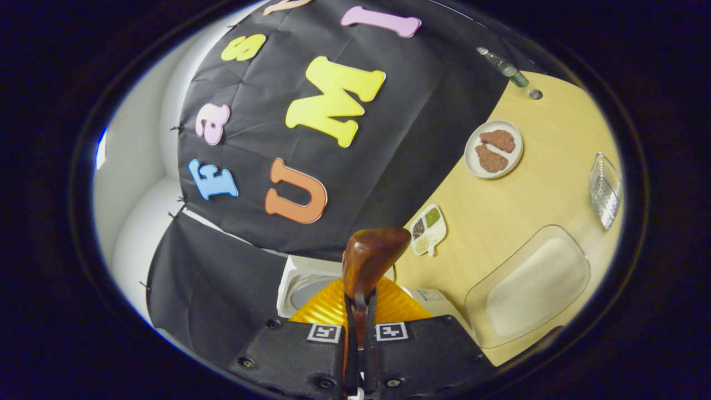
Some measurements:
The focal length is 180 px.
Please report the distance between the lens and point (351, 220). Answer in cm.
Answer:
81.3 cm.
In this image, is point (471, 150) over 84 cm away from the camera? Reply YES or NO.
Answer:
NO.
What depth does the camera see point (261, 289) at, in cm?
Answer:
88.2 cm.
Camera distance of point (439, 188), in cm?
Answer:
60.4 cm.
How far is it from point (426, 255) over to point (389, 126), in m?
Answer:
0.524 m.
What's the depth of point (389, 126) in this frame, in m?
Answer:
0.585 m.
